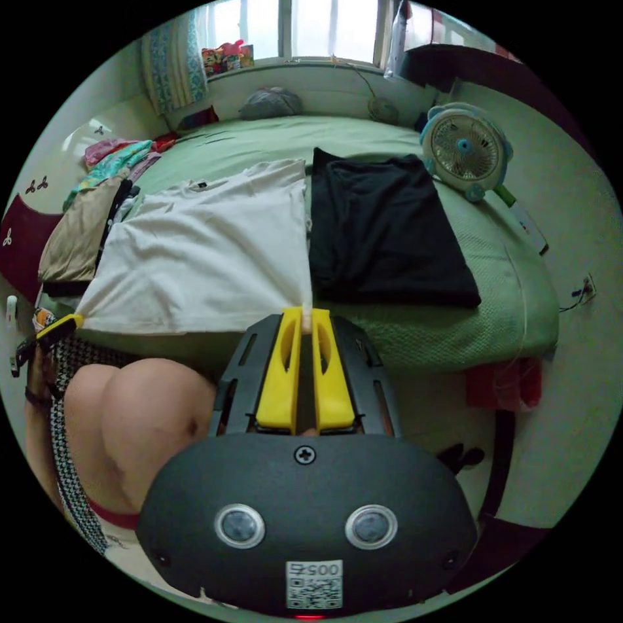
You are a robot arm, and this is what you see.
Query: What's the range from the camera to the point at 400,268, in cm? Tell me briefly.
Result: The camera sees the point at 400,268 at a depth of 24.3 centimeters.
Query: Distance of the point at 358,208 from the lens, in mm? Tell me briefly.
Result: In this image, the depth of the point at 358,208 is roughly 292 millimeters.
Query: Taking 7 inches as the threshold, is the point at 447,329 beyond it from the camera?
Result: yes
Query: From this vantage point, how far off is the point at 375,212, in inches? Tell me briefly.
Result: The point at 375,212 lies at roughly 11.3 inches from the camera.
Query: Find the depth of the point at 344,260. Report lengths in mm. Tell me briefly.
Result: From where the picture was taken, the point at 344,260 is about 230 millimeters away.
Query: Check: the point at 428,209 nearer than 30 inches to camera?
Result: yes
